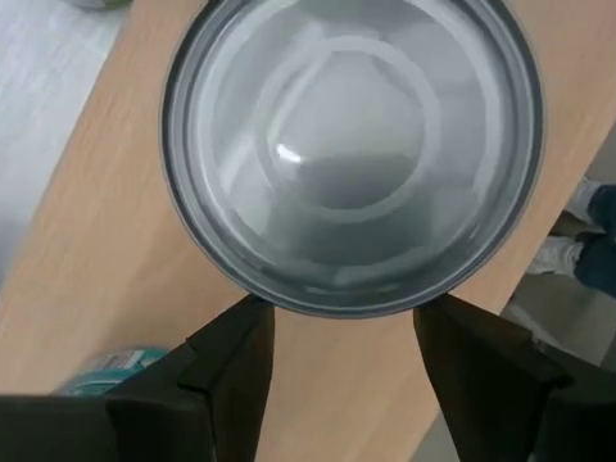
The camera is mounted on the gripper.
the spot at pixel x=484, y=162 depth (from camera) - 9.1 centimeters
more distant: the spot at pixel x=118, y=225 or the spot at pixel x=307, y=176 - the spot at pixel x=118, y=225
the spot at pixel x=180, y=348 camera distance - 7.0 centimeters
